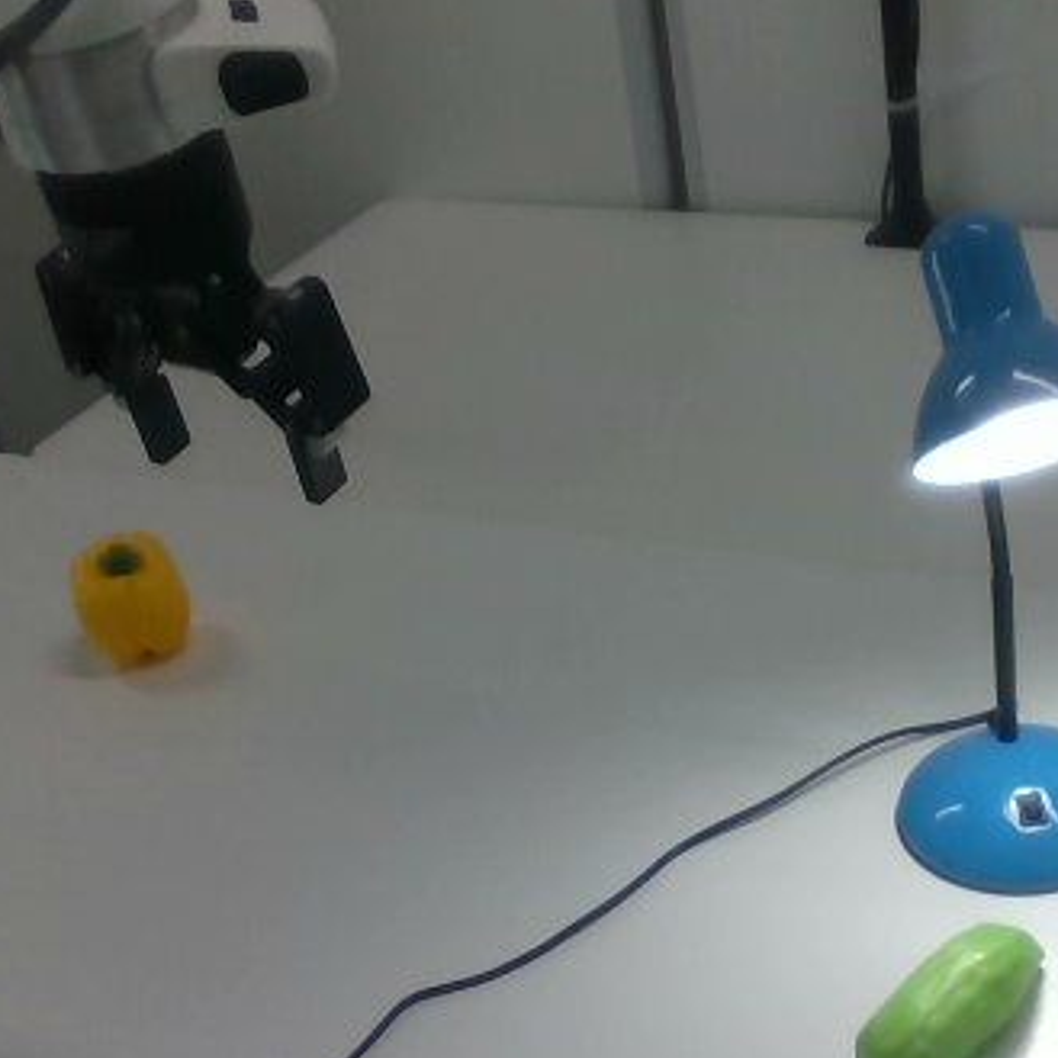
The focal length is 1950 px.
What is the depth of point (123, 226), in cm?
75.5
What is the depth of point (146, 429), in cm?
87.6
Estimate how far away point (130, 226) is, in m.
0.755
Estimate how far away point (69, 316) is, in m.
0.846
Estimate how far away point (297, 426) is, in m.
0.815
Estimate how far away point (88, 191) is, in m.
0.751
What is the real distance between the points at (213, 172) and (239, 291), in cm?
5.0
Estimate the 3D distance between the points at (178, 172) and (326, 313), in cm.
8.0
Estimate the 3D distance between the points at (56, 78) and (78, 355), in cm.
17.6
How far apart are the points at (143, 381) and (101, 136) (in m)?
0.164
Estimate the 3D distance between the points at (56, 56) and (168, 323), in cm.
13.7
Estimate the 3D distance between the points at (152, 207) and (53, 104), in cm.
5.4
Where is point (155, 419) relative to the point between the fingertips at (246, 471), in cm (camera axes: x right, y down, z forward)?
-4.2, -2.4, 0.4
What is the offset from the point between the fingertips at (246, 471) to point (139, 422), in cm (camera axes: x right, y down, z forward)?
-4.7, -2.1, -0.2
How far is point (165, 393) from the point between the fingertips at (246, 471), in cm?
5.2
